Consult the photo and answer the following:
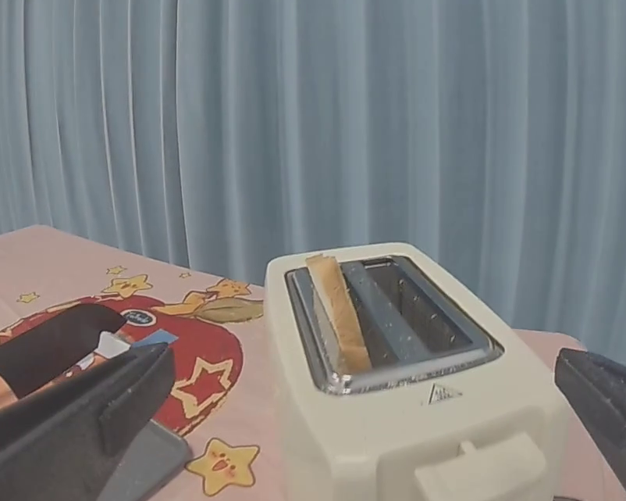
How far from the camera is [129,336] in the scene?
0.522 meters

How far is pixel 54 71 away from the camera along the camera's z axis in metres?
1.597

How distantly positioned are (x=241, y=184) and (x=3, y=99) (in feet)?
5.932

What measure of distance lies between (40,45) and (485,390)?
7.369ft

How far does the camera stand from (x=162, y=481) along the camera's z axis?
30.9 centimetres

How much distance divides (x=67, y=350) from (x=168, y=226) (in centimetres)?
102.3

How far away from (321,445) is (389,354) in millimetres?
67

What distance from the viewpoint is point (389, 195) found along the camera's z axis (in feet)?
3.360

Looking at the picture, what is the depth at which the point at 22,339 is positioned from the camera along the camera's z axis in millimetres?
392

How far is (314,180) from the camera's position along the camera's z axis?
1.113m

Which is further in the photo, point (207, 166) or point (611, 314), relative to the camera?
point (207, 166)

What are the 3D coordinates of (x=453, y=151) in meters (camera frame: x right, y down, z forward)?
(0.334, -0.228, 0.904)

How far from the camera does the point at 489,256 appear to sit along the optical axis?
96.1cm

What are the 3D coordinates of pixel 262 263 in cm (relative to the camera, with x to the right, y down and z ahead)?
(-15.9, 4.2, 130.8)

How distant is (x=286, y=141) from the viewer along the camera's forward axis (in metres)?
1.110

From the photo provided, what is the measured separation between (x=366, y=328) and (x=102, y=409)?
17.3 cm

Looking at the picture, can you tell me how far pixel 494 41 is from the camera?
30.78 inches

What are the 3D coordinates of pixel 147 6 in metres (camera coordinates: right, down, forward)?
(-0.600, -0.800, 1.192)

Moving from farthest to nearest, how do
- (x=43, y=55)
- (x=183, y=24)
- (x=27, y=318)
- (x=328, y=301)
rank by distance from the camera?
1. (x=43, y=55)
2. (x=183, y=24)
3. (x=27, y=318)
4. (x=328, y=301)

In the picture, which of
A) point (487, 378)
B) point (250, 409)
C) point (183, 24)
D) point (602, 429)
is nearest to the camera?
point (602, 429)

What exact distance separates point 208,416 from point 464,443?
0.969 feet

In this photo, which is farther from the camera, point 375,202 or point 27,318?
point 375,202

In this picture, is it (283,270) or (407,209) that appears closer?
(283,270)
